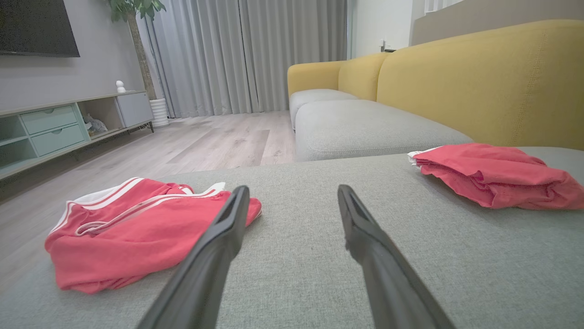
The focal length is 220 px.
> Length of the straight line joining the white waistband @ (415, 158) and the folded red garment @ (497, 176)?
11.5 centimetres.
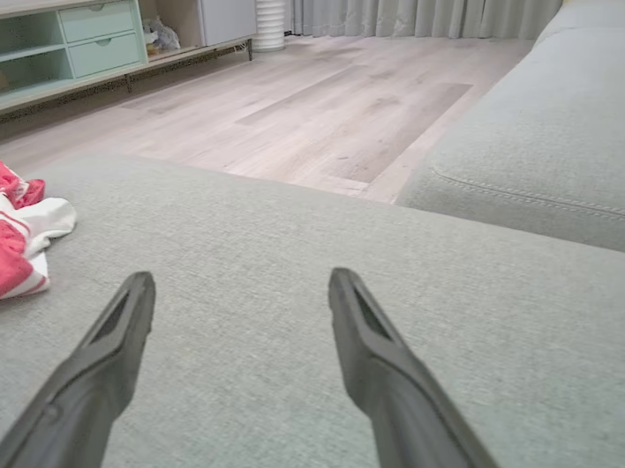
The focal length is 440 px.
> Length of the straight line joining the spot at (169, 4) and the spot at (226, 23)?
35.6 centimetres.
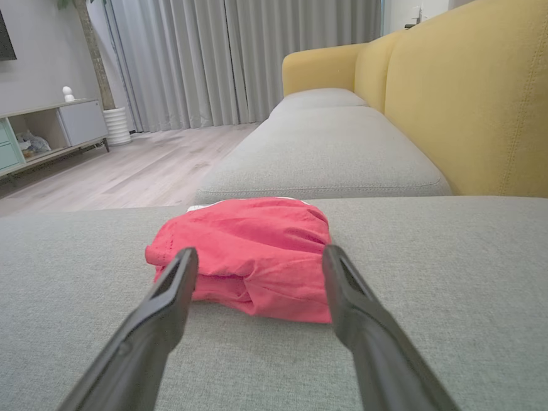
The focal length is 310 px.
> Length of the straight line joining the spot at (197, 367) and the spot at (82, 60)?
389.8 centimetres.
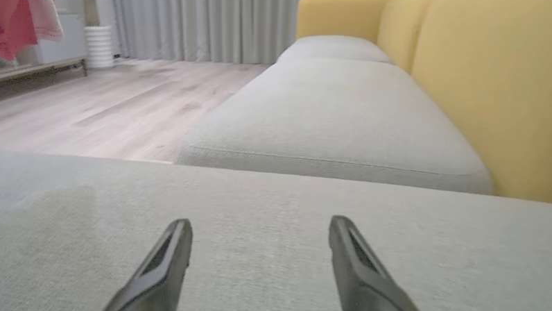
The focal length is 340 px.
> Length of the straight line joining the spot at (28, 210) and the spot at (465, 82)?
93.1 centimetres.
